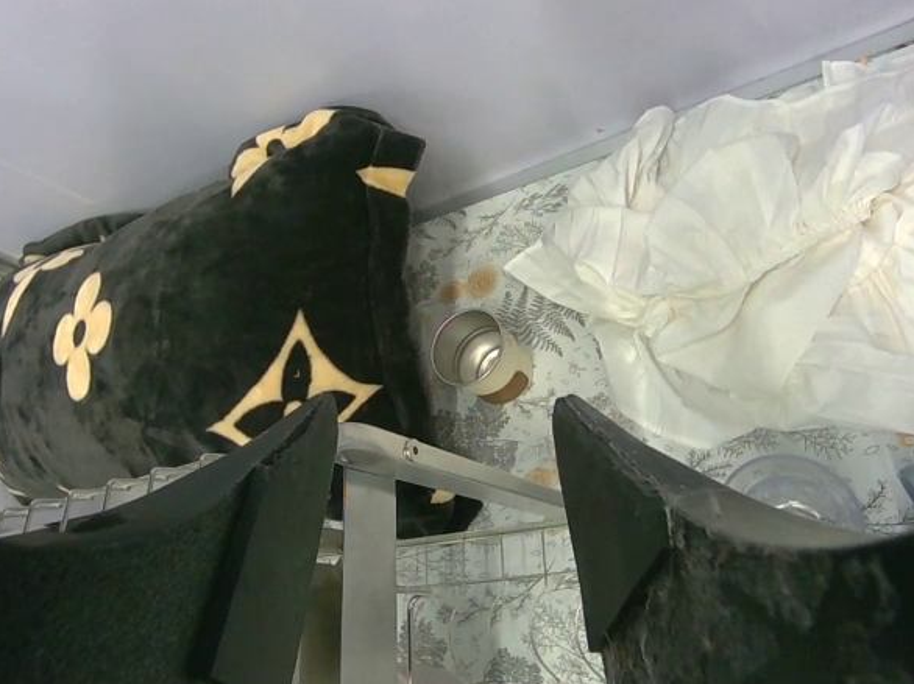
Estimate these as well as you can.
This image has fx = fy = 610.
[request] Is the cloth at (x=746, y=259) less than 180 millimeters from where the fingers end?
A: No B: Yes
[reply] A
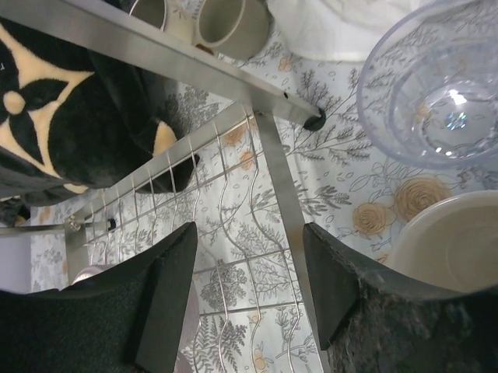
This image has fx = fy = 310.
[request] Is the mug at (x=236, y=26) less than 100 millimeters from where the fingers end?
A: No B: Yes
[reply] A
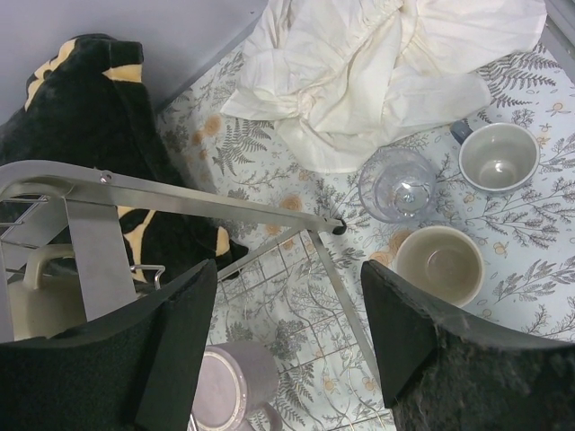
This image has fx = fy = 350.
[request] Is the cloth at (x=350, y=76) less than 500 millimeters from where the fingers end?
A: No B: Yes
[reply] B
